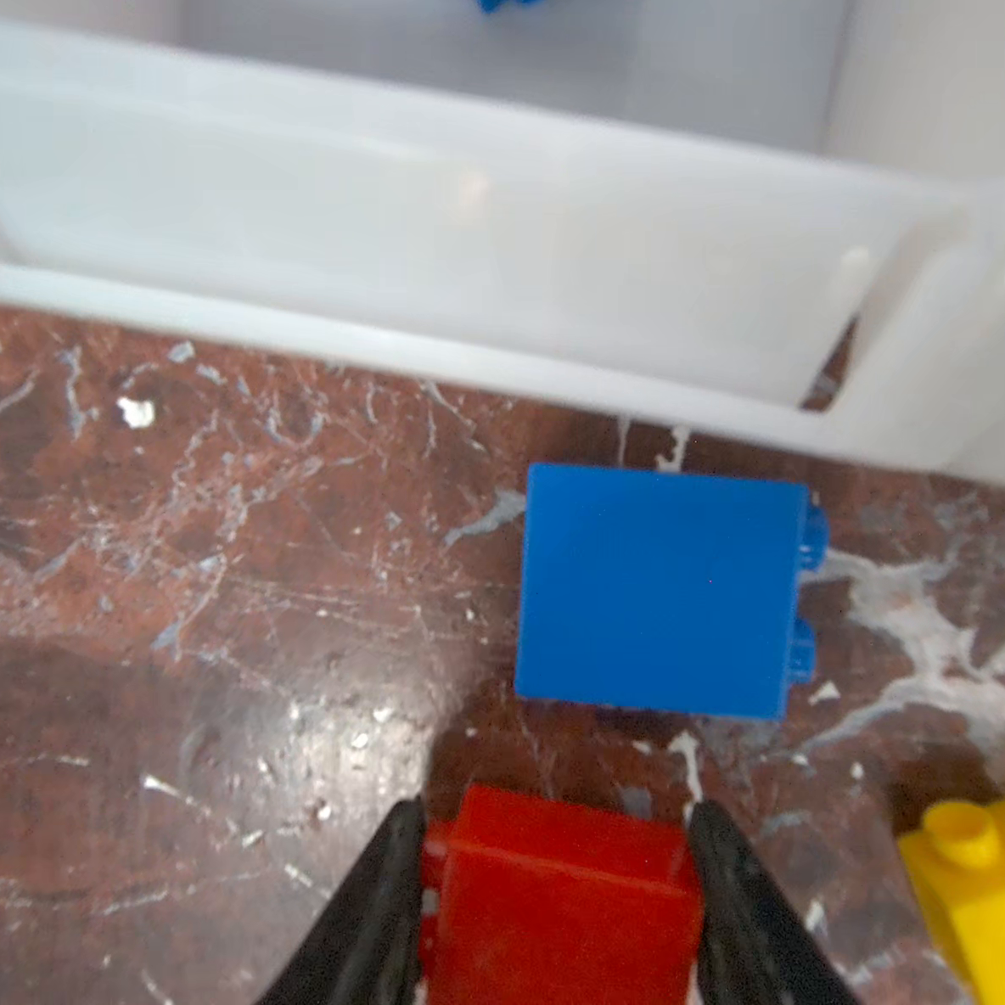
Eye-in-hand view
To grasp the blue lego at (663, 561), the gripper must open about 3.8 cm.
